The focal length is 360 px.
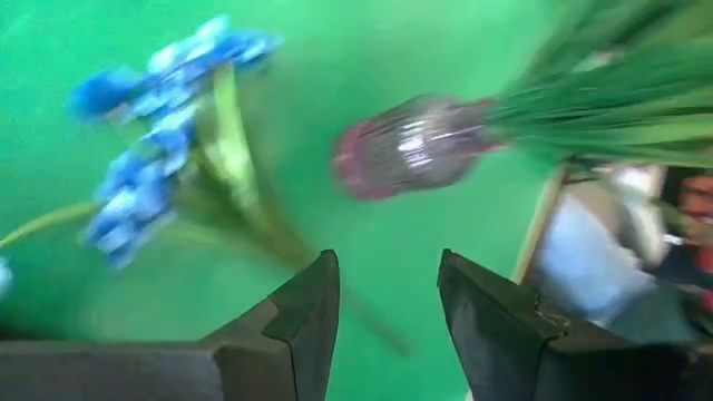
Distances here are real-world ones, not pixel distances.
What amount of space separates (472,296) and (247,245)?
0.191 m

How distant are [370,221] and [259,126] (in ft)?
0.367

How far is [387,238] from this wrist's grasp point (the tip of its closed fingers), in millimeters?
189

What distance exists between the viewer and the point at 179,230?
0.222 meters

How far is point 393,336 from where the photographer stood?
29.3 cm

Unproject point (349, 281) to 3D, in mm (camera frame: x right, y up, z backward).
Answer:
(-8, -59, -276)

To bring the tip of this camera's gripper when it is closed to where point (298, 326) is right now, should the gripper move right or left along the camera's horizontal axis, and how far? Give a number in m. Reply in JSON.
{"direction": "left", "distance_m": 0.021}

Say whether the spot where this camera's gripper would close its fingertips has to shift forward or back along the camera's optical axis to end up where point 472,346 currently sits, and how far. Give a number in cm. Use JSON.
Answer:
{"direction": "back", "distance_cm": 2.7}

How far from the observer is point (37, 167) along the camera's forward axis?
0.614ft

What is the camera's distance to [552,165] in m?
0.427

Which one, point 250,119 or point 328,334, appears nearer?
point 328,334

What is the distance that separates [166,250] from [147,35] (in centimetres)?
13.3

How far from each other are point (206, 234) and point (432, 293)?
19.4cm

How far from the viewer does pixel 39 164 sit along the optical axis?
188 millimetres

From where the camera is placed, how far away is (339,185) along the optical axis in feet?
0.926

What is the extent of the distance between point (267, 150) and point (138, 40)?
10.0 cm

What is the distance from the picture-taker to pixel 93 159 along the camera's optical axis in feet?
0.654

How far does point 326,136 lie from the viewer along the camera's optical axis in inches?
10.93

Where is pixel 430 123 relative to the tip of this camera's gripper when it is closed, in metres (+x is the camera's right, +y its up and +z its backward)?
(0.030, 0.065, -0.094)

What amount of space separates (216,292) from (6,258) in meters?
0.108

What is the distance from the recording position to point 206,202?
22.6cm

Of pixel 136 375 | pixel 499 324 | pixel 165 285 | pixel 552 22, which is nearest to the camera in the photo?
pixel 136 375

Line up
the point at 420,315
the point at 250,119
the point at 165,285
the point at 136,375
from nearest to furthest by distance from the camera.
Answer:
the point at 136,375 → the point at 165,285 → the point at 250,119 → the point at 420,315

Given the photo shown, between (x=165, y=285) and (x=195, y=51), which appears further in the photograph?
(x=165, y=285)

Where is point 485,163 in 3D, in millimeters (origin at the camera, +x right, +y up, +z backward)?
(128, 42, -368)

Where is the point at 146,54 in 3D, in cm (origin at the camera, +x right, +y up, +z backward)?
(-13.0, 9.1, -21.7)

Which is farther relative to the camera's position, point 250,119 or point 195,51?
point 250,119
